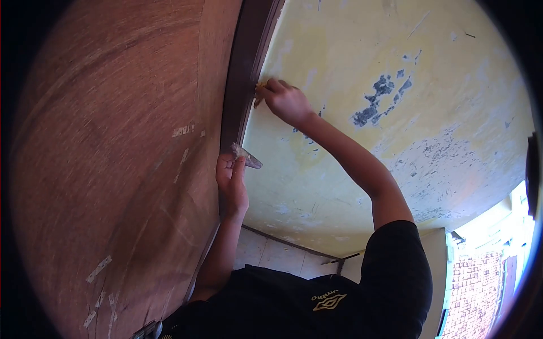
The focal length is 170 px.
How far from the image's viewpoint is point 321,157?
58.2 centimetres

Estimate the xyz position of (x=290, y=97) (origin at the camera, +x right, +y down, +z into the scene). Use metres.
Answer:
(0.034, -0.170, 0.351)

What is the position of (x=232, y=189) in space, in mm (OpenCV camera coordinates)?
(-89, 29, 359)

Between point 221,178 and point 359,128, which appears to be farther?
point 359,128

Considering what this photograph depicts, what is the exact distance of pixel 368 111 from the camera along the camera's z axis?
1.281 feet

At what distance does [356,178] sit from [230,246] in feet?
1.11

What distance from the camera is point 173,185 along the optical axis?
362 millimetres

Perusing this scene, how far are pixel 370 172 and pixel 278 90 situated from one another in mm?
279

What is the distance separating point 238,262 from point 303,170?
105.7 cm

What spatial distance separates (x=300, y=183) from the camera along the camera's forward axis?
0.73 m

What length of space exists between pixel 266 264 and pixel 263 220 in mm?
465

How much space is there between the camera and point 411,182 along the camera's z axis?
1.692 feet

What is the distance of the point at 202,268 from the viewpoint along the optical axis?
36.6 centimetres

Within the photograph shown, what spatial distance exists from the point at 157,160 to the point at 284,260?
143.4cm

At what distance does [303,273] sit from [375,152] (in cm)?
133.5

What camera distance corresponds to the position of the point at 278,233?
132.6cm

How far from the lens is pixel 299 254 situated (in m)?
1.51

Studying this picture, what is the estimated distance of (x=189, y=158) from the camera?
39.0cm

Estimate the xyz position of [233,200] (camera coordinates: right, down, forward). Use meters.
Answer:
(-0.088, 0.052, 0.361)
